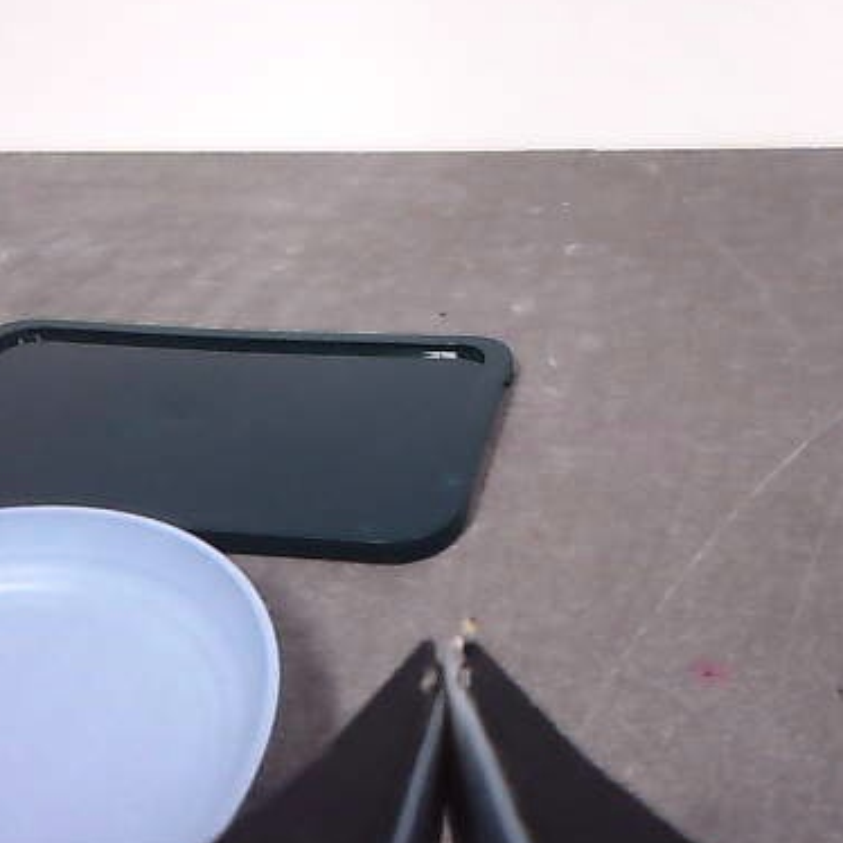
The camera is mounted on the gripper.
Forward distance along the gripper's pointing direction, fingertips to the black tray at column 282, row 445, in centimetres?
28.3 cm or so.
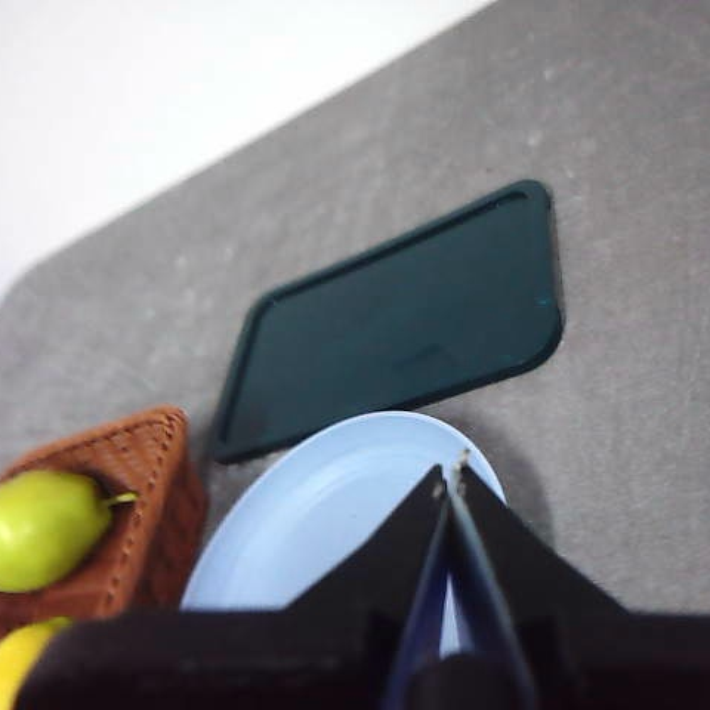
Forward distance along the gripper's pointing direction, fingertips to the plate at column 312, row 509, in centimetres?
22.6 cm or so.
